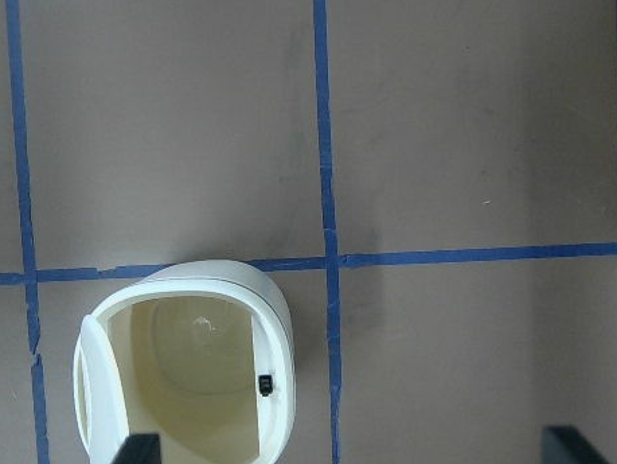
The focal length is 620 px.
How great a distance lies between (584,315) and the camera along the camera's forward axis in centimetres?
49.4

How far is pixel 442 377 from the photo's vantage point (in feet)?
1.646

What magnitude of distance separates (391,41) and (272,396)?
0.911 ft

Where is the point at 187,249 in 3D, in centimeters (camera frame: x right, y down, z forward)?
(-9.6, 1.4, 49.3)

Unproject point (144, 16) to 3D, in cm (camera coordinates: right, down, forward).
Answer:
(-12.6, -16.5, 47.2)

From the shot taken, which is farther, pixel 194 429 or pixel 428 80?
pixel 428 80

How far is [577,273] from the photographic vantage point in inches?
19.32

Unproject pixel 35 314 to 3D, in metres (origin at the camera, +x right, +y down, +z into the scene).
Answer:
(-0.220, 0.066, 0.501)

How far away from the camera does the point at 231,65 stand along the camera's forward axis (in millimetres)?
476

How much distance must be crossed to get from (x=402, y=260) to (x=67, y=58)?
30.4 cm

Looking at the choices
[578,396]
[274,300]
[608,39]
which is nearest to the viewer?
[274,300]

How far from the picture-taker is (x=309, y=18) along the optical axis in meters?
0.471

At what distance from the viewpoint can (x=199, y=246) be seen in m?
0.492

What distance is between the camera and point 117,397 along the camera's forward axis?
355 mm

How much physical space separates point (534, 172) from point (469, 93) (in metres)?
0.080

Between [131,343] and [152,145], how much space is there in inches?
5.97

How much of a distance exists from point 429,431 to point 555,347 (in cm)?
12.1

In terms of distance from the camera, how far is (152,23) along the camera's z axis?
473mm

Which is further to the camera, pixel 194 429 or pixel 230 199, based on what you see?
pixel 230 199

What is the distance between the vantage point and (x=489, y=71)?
1.555 ft

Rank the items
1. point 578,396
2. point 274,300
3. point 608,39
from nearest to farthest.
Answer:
point 274,300 → point 608,39 → point 578,396

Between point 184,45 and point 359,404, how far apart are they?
31.5cm

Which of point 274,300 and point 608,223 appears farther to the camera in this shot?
point 608,223
